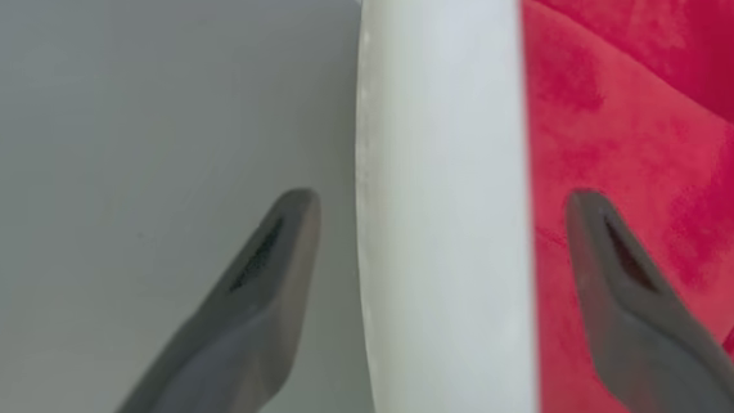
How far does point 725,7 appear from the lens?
142mm

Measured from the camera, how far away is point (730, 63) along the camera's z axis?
148 mm

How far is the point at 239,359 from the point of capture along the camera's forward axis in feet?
0.264

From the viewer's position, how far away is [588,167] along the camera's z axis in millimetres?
149

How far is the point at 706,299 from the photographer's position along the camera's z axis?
143 millimetres

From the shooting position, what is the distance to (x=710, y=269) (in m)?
0.143

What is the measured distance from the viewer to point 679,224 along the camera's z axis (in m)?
0.146
